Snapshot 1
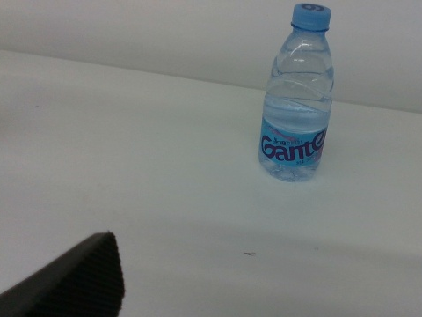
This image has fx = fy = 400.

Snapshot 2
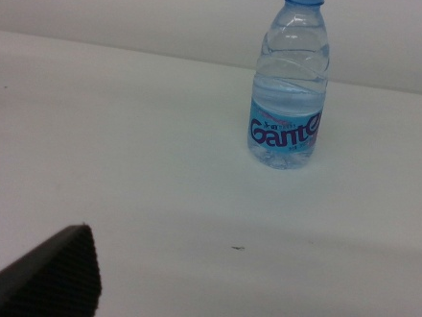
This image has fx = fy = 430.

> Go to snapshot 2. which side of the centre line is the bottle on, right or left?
right
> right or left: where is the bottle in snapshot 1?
right
